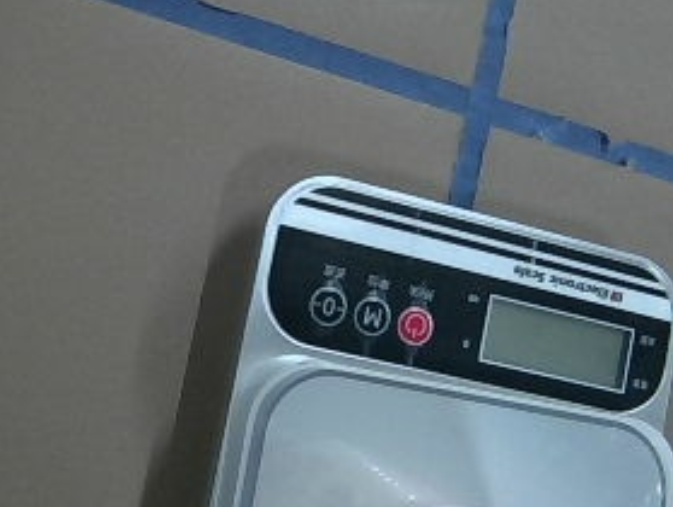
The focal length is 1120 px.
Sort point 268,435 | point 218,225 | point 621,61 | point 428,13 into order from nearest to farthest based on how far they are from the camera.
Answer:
point 268,435 < point 218,225 < point 428,13 < point 621,61

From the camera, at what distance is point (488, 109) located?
1.255ft

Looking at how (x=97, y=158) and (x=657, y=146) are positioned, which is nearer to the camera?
(x=97, y=158)

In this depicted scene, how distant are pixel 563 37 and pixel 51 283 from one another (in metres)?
0.19

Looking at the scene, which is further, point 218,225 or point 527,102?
point 527,102

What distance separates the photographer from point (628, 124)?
1.324 ft

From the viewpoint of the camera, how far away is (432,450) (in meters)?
0.34

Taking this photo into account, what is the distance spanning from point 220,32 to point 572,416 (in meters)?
0.16

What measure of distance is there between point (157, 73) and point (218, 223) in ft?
0.16

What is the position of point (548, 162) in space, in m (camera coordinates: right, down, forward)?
(0.072, -0.031, 0.391)

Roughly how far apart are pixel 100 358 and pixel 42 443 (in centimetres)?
3.0

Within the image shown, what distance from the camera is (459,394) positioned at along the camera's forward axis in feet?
1.11

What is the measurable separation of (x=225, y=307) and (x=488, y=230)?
0.09m

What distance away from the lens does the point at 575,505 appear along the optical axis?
1.159 feet

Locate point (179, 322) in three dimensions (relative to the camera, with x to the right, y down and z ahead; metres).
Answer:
(-0.048, 0.021, 0.339)

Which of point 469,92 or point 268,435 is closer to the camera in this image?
point 268,435

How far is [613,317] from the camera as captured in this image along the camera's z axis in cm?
37.4

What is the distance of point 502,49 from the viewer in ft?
1.26

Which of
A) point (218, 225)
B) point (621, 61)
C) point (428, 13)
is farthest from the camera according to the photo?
point (621, 61)

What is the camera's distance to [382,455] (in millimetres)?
330

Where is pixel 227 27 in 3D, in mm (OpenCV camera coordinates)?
(-34, -70, 348)

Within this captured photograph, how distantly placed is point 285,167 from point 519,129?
0.281ft

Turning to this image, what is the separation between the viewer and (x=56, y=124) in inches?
12.84
